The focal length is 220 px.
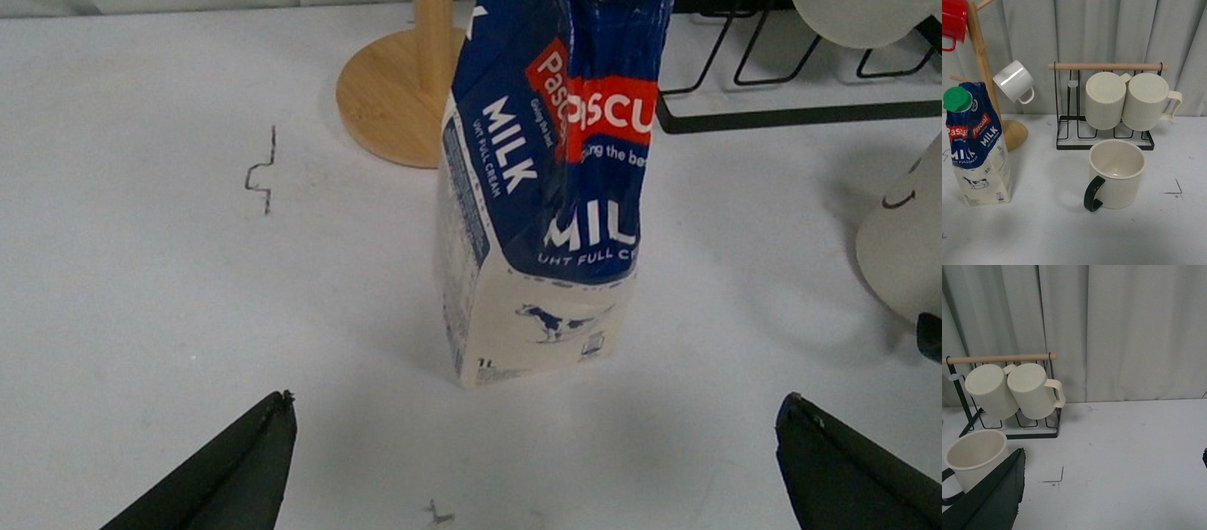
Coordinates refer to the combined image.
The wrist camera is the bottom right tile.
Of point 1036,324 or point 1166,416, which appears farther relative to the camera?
point 1166,416

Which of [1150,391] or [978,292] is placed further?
[1150,391]

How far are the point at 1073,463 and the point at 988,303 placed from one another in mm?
381

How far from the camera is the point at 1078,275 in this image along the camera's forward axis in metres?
0.438

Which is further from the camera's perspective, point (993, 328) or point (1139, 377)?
point (1139, 377)

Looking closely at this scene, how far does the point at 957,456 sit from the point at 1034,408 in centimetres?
15.9

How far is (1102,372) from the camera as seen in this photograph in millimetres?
568

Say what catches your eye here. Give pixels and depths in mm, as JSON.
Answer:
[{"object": "cup", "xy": [972, 460], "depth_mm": 406}]

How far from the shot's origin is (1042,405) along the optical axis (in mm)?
455

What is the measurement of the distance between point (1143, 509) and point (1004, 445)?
0.249m

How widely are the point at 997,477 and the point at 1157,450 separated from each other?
1.424 feet

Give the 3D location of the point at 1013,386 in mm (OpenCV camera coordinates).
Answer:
(-114, -20, 419)

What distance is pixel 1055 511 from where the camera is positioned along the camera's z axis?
35.2cm

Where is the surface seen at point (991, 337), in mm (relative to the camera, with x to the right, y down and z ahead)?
(-190, -138, 517)

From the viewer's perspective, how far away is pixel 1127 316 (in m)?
0.479

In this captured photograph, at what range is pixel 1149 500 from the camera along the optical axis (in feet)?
1.170

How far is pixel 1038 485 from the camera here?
0.399 metres

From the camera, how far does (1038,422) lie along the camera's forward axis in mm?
550
